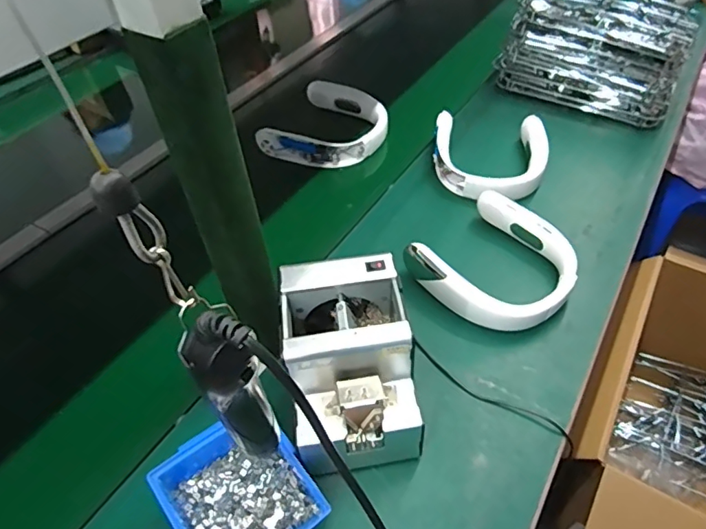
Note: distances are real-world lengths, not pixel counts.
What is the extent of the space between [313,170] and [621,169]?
0.55 metres

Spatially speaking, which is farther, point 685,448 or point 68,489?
point 685,448

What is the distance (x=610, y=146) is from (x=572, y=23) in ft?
0.90

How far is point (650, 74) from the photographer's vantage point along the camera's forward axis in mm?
969

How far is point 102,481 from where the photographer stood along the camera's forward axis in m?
0.56

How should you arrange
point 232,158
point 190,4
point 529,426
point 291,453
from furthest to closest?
point 529,426
point 291,453
point 232,158
point 190,4

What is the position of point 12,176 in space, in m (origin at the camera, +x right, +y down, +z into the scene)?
(-0.658, -0.168, 1.057)

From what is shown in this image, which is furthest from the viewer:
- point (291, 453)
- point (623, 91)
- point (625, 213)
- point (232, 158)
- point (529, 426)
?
point (623, 91)

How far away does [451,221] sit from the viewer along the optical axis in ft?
2.72

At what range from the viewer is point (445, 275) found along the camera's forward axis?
2.188 ft

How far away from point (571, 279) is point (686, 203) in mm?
1077

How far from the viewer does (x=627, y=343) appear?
1073 millimetres

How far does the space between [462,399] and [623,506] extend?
51.3 centimetres

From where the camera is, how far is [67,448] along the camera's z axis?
0.60 m

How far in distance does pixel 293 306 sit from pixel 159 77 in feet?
0.84

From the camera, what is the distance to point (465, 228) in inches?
32.27

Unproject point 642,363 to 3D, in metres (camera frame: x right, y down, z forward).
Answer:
(0.867, 0.296, 1.467)

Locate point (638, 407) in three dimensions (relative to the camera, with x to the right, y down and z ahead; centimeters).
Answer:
(81.1, 40.7, 138.4)

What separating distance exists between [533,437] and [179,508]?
38.0 cm

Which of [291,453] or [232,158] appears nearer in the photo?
[232,158]

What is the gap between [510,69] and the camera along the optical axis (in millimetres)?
1082

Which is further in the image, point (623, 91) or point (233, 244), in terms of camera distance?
point (623, 91)

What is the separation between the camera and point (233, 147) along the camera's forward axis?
1.446 ft
